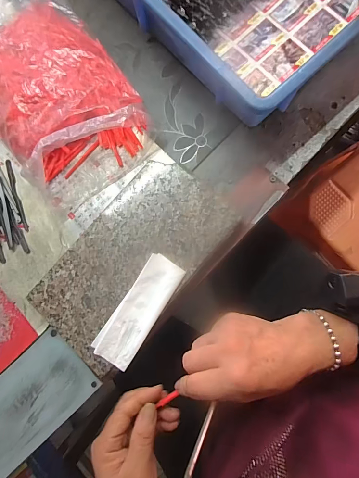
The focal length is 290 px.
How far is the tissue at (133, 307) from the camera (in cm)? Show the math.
Endpoints: (172, 261), (106, 361)
Physical size ~ 13.6 cm
Size in pixels = sqrt((172 - 106)**2 + (361 - 261)**2) = 120 px
Distance = focal length * physical size / size in pixels = 290 * 13.6 / 120 = 32.9 cm
